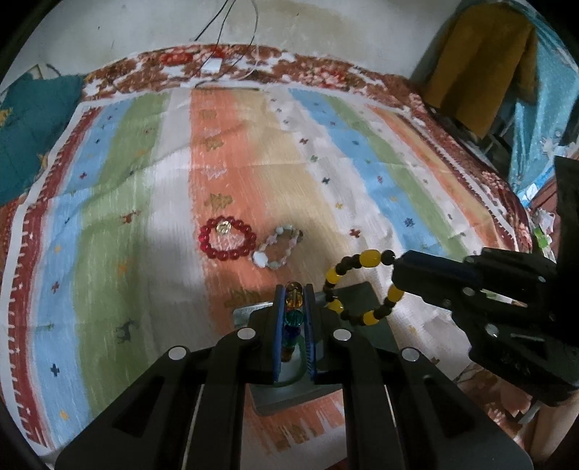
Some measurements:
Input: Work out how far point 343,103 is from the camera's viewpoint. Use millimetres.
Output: 672 millimetres
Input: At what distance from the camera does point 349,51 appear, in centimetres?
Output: 81.7 centimetres
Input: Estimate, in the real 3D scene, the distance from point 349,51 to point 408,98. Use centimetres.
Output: 40.3 centimetres
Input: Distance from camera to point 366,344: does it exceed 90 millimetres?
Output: no
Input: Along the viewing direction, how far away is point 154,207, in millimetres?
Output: 273 millimetres
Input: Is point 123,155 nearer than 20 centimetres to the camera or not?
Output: no
